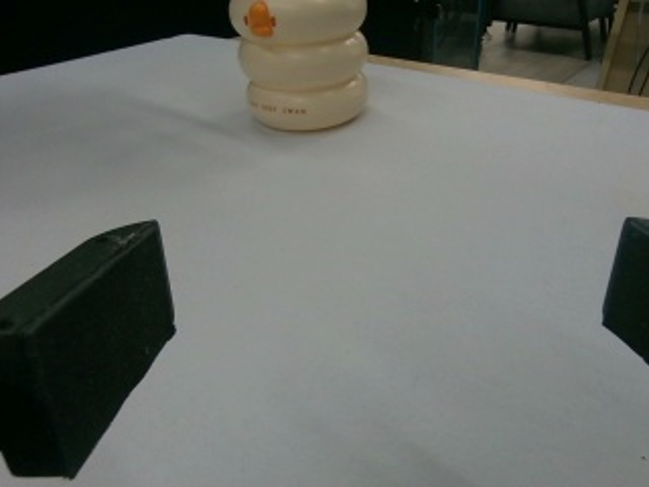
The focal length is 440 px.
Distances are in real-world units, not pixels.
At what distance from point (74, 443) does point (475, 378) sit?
0.431ft

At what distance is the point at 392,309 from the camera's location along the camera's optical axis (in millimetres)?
190

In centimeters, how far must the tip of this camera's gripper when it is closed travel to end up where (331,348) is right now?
7.5

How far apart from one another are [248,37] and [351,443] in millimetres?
284

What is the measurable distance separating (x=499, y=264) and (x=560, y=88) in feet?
1.136

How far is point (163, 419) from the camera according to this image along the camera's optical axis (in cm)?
15.8

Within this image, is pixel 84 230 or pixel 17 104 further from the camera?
pixel 17 104

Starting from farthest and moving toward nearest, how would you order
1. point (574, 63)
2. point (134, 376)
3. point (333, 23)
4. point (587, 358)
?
1. point (574, 63)
2. point (333, 23)
3. point (587, 358)
4. point (134, 376)

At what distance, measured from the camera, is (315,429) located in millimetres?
149

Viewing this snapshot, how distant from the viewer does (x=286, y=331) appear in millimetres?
185

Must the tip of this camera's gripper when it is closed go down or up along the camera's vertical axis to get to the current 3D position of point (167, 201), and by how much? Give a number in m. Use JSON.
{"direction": "up", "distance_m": 0.032}

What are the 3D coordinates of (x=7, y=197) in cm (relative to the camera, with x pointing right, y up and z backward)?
(-20.7, 3.0, -30.2)

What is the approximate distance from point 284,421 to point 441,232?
0.129 metres

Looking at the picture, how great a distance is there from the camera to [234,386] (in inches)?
6.54

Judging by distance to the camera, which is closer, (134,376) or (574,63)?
(134,376)

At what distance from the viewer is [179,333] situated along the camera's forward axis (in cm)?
19.1

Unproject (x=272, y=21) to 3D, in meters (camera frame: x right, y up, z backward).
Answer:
(-0.034, 0.150, -0.300)

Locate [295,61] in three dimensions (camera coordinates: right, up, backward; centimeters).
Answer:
(-2.1, 13.0, -31.6)

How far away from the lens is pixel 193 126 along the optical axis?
14.98 inches

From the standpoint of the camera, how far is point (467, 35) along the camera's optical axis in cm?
209.5

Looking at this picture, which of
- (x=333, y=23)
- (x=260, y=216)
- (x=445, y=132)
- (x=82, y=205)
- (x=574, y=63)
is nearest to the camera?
(x=260, y=216)

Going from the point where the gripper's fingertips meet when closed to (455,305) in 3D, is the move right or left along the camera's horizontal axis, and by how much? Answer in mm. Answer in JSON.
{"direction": "right", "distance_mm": 40}

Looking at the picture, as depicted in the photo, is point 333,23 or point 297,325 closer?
point 297,325

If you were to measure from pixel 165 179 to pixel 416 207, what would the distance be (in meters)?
0.171

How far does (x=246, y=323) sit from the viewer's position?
0.628ft

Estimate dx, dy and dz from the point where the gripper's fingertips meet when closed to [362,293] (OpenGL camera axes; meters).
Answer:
(0.000, -0.016, -0.088)

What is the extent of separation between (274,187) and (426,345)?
0.504 ft
